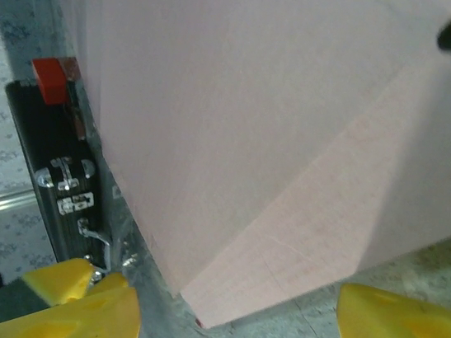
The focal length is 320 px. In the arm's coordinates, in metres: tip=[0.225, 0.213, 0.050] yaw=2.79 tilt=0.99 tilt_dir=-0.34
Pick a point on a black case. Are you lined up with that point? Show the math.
Black case: at (61, 162)
Going straight down, the gripper lands at: (322, 257)
Gap right in the picture: about -0.335 m
Gap up in the picture: about -0.065 m (measured in the arm's xy plane; from this camera angle, the point appears above the landing spot)
Picture right, in the arm's axes = (cos(yaw), sin(yaw)) = (cos(2.79), sin(2.79)) = (-0.939, 0.344)
Picture up, in the arm's axes = (-sin(yaw), cos(yaw)) = (-0.344, -0.939)
Move = gap right * picture right + gap up * picture up = -0.335 * (-0.939, 0.344) + (-0.065) * (-0.344, -0.939) = (0.337, -0.054) m
Goal = tip + move = (0.225, 0.213) + (0.337, -0.054) = (0.562, 0.159) m
Distance to move = sqrt(0.337^2 + (-0.054)^2) = 0.341 m
Lined up (within 0.02 m)? 0.341 >= 0.02, so no
